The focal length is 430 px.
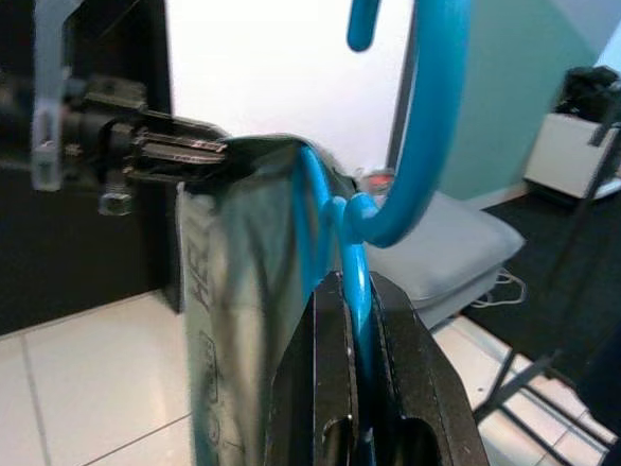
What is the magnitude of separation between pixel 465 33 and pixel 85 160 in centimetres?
21.7

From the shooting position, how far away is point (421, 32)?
69mm

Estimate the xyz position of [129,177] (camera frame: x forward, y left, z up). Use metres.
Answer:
(0.240, 0.100, 0.031)

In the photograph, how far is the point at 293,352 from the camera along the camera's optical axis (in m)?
0.08

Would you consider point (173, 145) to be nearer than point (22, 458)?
Yes

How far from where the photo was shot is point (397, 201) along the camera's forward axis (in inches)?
2.99

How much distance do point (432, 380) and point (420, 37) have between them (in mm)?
56

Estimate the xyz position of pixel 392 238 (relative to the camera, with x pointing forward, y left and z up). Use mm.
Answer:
(82, -16, -1)

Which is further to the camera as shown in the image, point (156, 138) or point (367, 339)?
point (156, 138)

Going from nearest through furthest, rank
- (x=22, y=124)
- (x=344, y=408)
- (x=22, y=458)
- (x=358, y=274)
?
(x=344, y=408) → (x=358, y=274) → (x=22, y=124) → (x=22, y=458)

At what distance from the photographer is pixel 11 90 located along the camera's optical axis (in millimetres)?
216

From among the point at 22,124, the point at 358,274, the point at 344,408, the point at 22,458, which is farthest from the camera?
the point at 22,458

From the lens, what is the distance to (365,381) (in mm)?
76

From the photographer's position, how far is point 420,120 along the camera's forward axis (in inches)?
2.81

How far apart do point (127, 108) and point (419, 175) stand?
0.20 m

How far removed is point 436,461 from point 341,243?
0.05 meters

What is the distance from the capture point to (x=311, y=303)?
3.33 inches

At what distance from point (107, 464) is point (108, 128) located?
94.3 centimetres

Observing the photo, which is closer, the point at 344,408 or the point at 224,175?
the point at 344,408

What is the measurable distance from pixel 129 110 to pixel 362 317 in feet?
0.66

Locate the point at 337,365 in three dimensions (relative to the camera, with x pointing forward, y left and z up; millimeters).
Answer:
(70, -4, -21)

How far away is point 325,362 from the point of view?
0.230 feet

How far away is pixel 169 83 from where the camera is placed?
0.96m
